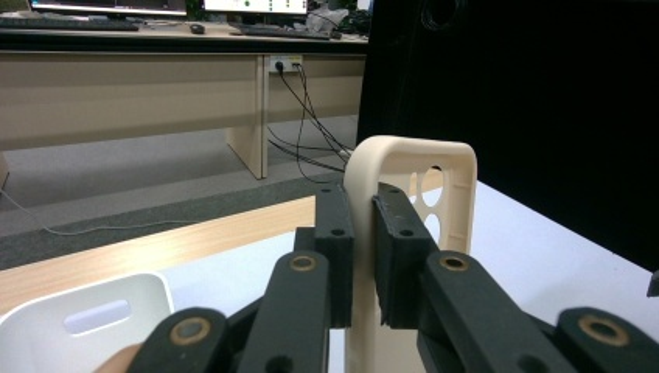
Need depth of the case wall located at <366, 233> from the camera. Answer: 0.10 m
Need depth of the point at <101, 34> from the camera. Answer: 1.03 m
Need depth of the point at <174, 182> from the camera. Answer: 1.82 m
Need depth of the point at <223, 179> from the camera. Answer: 1.89 m
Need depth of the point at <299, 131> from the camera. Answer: 2.04 m
